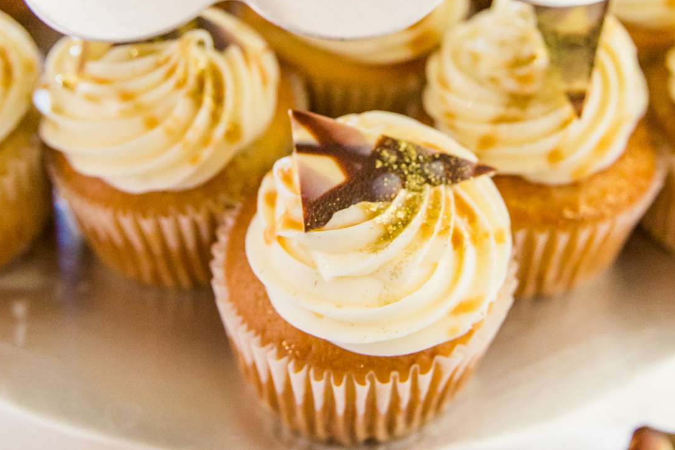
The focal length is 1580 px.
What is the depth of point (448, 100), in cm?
42.5
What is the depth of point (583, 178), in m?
0.42
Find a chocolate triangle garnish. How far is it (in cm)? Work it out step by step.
Position in the image: (363, 167)
Edges: (297, 166), (491, 172)
Size in the image = sqrt((491 - 297)**2 + (172 - 166)**2) = 194 px
Physical size ~ 4.3 cm
Depth = focal length * physical size / size in the image = 1580 * 4.3 / 194 = 35.0 cm
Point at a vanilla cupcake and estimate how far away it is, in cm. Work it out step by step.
Position in the image: (363, 278)
Edges: (313, 439), (414, 121)
Size in the image = sqrt((414 - 313)**2 + (439 - 121)**2) = 334 px
Physical size ~ 7.5 cm
Depth = focal length * physical size / size in the image = 1580 * 7.5 / 334 = 35.5 cm
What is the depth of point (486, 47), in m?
0.43
